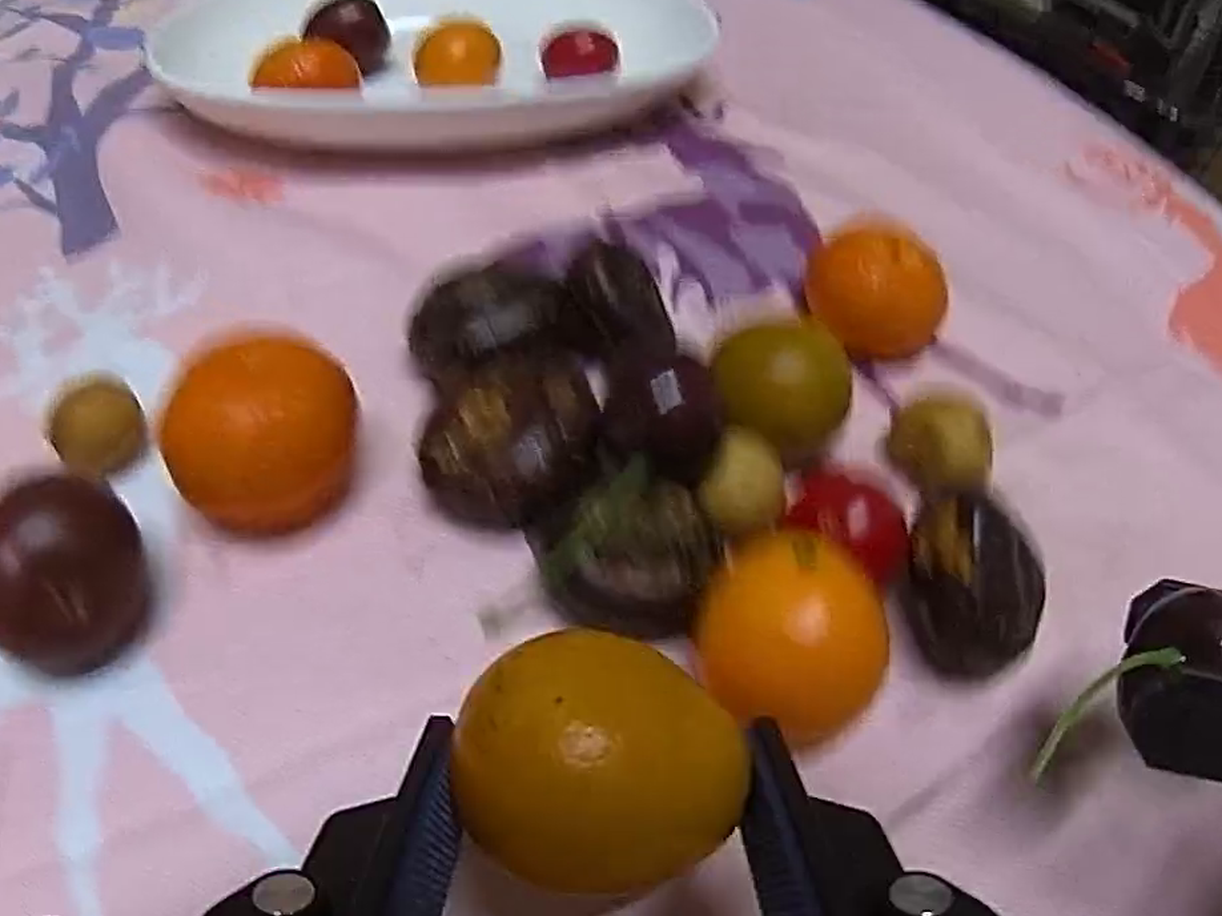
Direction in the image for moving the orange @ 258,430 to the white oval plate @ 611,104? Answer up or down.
up

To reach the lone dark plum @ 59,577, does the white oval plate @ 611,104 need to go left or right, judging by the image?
left

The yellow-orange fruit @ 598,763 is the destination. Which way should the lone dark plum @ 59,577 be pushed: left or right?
right

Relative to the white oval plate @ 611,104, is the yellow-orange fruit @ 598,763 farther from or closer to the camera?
closer

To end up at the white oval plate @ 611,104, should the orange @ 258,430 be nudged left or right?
right

